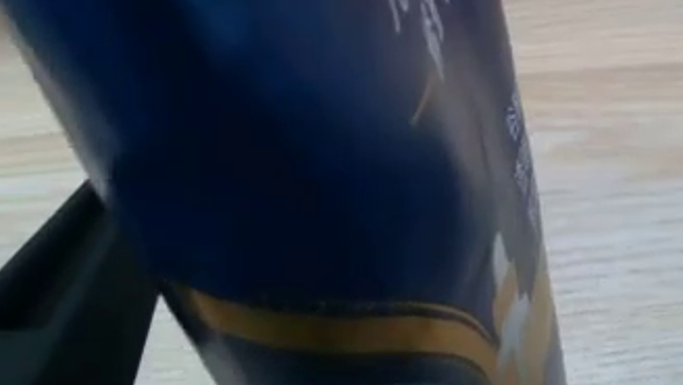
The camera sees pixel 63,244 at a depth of 9.1 centimeters.
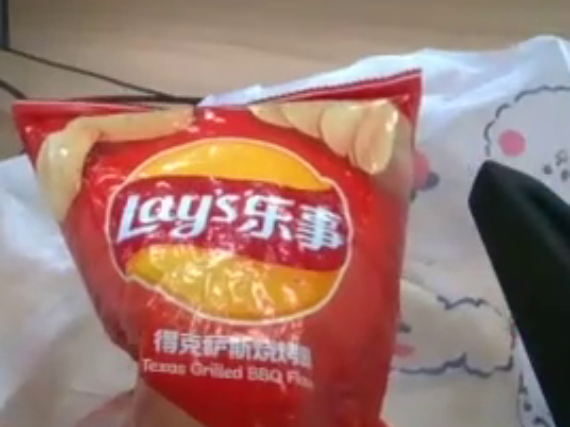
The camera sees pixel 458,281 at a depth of 29.1 centimeters.
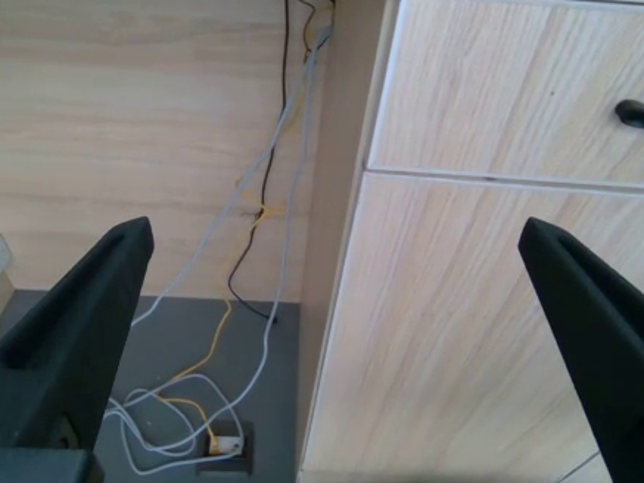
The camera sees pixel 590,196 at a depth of 34.9 centimeters.
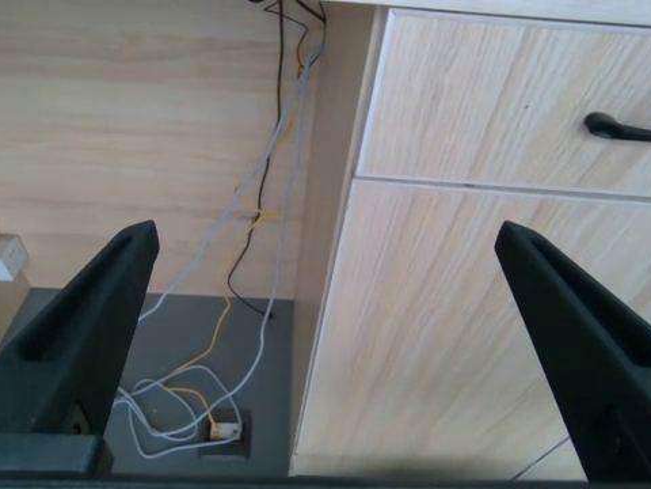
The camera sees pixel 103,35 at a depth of 78.6 centimeters.
